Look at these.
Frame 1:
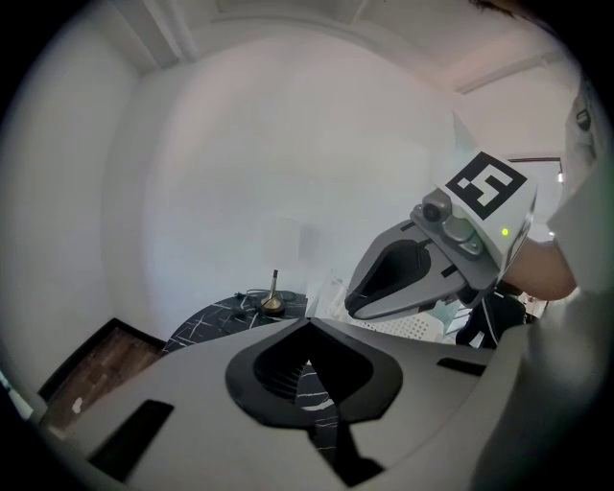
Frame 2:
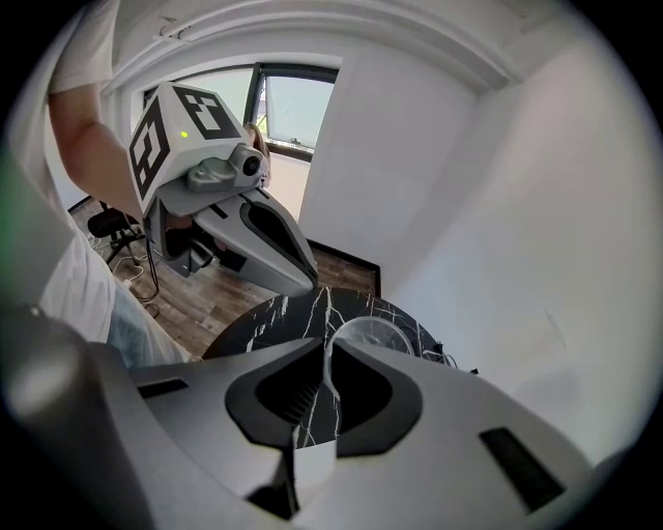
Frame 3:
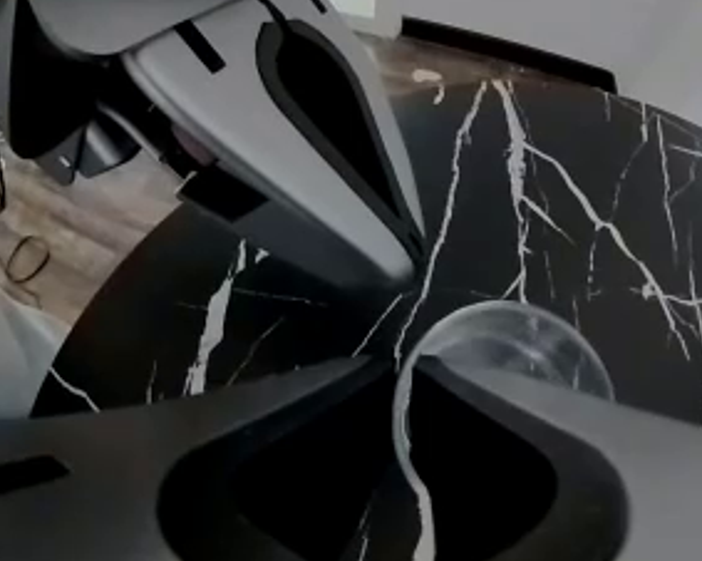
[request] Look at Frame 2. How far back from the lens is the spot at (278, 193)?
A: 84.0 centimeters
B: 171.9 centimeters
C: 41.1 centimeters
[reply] B
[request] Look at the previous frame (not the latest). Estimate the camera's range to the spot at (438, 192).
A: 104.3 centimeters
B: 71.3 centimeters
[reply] A
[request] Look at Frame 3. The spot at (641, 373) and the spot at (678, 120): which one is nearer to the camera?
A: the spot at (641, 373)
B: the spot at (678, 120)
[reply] A
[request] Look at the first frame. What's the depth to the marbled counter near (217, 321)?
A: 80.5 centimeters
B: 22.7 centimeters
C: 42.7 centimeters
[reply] C
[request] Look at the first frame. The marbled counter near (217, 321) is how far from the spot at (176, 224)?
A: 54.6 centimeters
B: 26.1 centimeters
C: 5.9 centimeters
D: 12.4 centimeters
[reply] A
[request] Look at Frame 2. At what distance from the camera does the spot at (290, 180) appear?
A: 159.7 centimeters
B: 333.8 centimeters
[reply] A
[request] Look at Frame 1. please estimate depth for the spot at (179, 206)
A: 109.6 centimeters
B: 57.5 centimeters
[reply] B
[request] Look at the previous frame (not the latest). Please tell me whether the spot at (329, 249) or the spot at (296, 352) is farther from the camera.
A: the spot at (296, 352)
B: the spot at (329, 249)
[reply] B
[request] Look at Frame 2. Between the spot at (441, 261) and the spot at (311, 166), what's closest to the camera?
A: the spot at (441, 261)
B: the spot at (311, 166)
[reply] A
